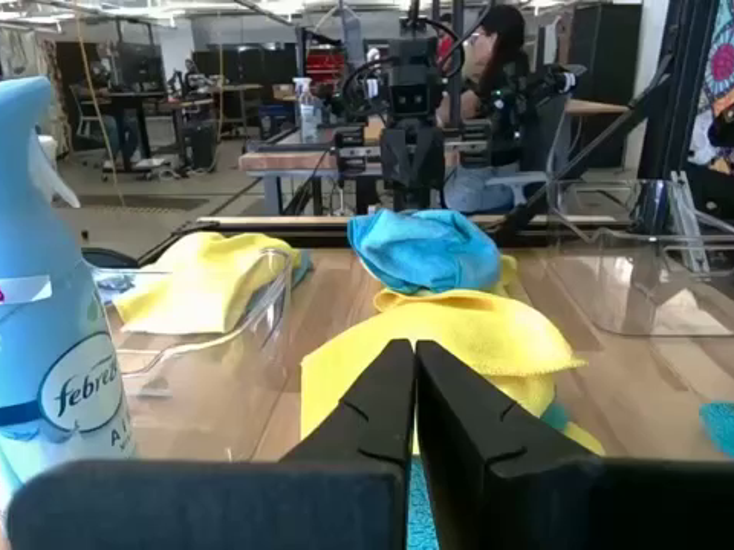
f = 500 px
Q: To be at the yellow towel at (190, 303), must the bottle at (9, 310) go farther from the camera or closer to it?
A: Farther
Q: Say left or right: where is the gripper relative to the bottle in the picture?
A: Right
Q: To place the yellow towel at (190, 303) at the horizontal centre of the image, should we move it left or right?
A: Right
